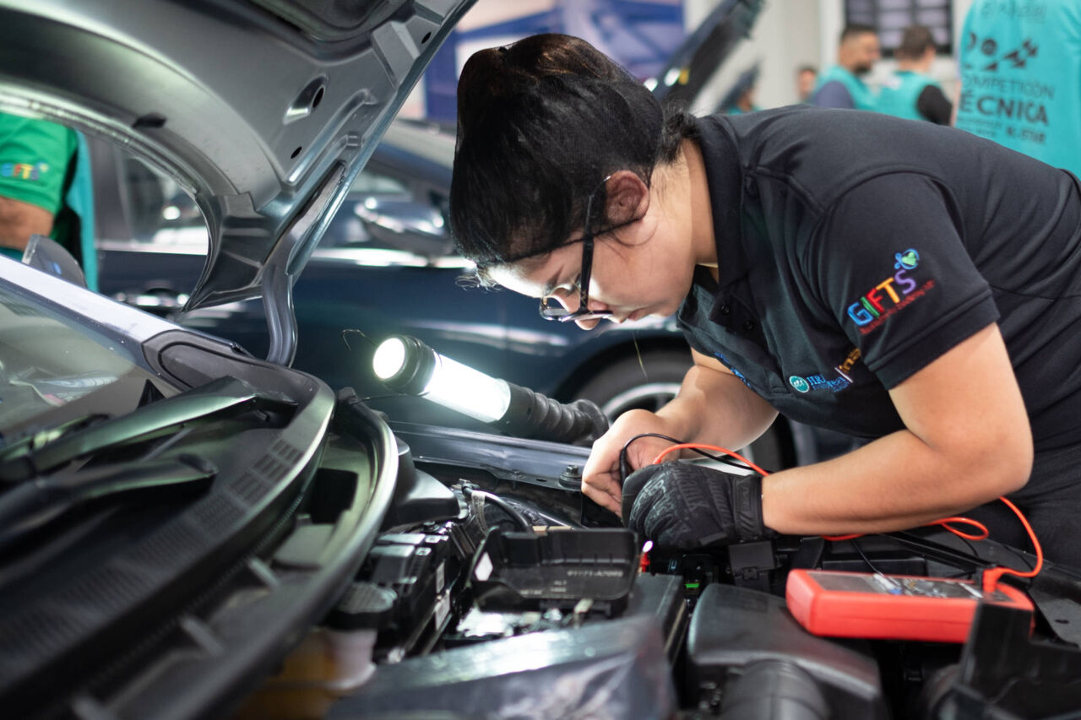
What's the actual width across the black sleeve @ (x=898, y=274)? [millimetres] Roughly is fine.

149

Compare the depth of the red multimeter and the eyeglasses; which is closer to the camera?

red multimeter

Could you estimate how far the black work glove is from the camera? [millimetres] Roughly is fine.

1152

